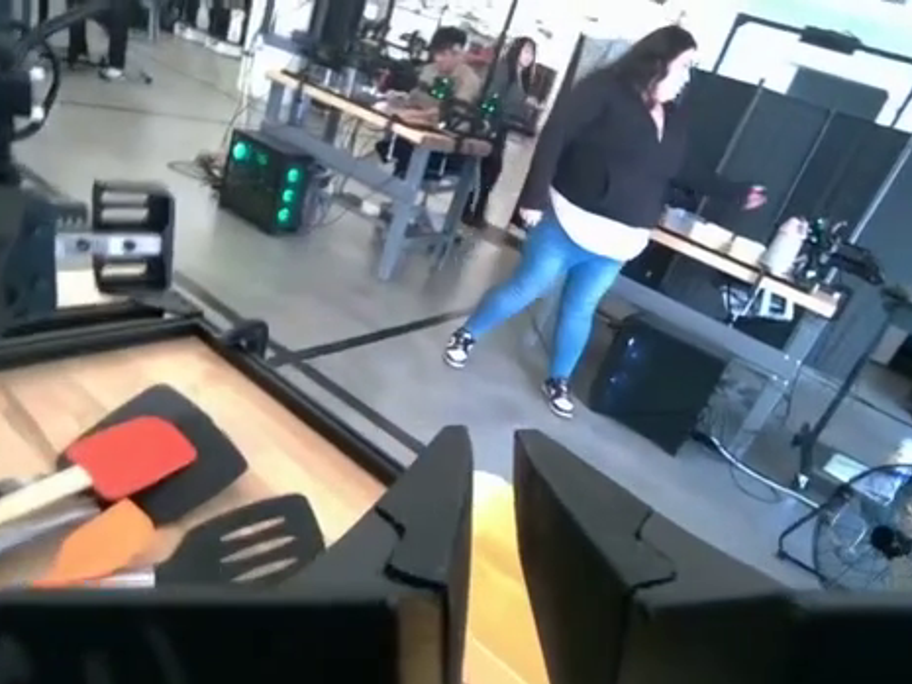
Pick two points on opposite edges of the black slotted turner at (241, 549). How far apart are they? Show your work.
Actual span ~ 12.1 cm
Endpoints: (155, 575), (319, 526)
Span in the image = sqrt((319 - 155)**2 + (575 - 526)**2) = 171 px
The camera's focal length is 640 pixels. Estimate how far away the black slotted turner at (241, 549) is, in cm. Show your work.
Distance = focal length * actual span / span in the image = 640 * 12.1 / 171 = 45.3 cm
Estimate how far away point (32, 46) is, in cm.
28.1
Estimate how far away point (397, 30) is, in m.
3.914
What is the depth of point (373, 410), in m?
2.372
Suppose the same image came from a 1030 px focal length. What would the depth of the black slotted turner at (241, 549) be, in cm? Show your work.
Distance = focal length * actual span / span in the image = 1030 * 12.1 / 171 = 72.9 cm
